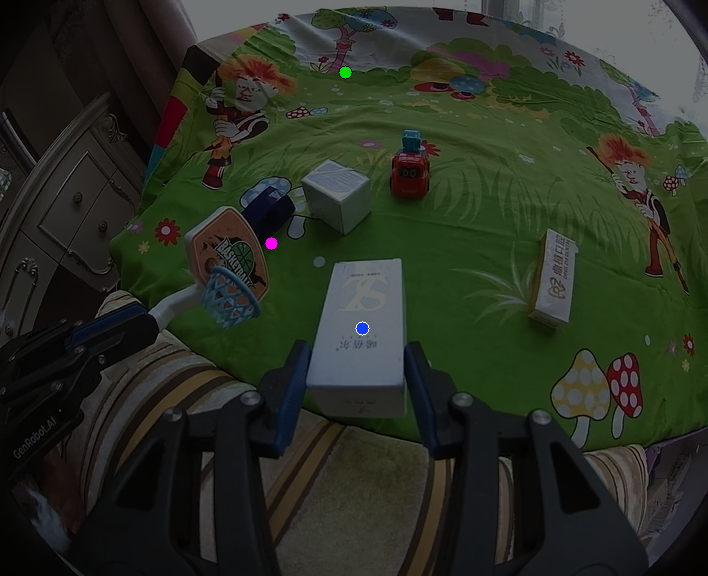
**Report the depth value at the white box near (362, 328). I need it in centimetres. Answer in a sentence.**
The scene depth at the white box near (362, 328) is 12.3 centimeters.

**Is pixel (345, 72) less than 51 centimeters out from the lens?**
yes

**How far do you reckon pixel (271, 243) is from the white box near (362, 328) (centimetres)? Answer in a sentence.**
Taking depth into account, pixel (271, 243) and the white box near (362, 328) are 14.0 centimeters apart.

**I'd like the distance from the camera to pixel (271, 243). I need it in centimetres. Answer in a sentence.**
The estimated depth of pixel (271, 243) from the camera is 22.8 centimeters.

